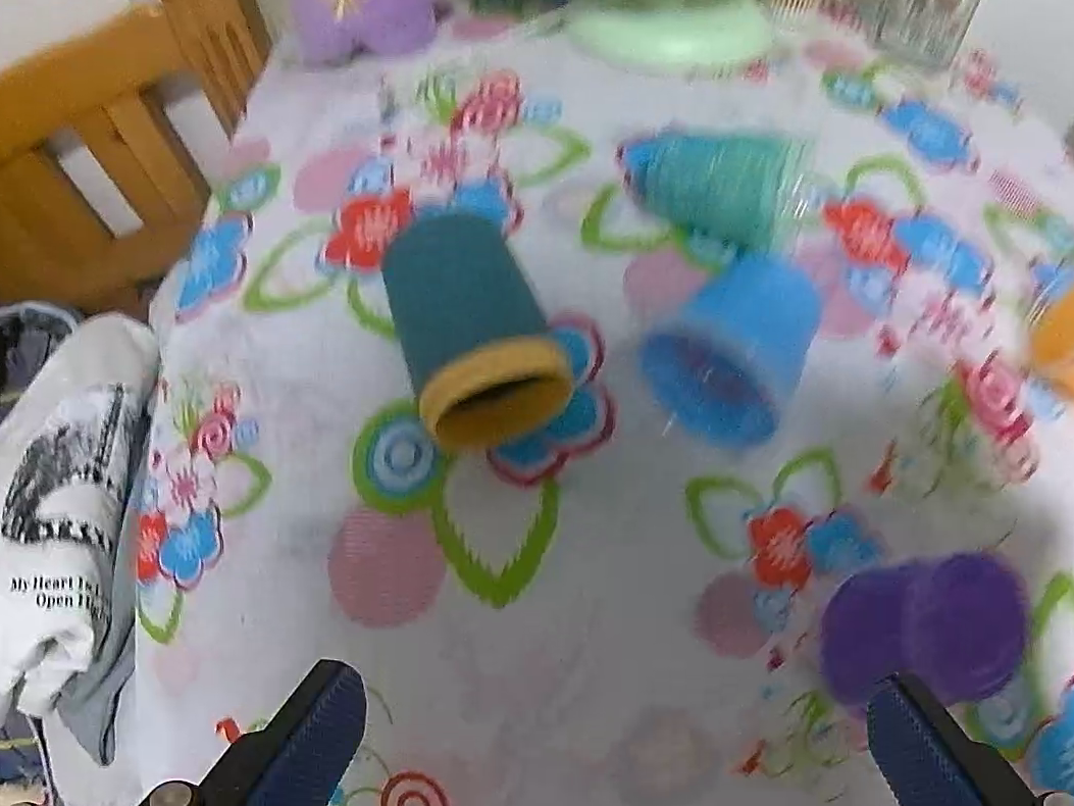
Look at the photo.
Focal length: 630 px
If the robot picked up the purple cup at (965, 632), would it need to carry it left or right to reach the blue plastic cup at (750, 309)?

left

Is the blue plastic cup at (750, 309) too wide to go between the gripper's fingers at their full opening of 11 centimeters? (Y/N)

N

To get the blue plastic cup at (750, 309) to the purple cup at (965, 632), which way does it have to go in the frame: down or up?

down

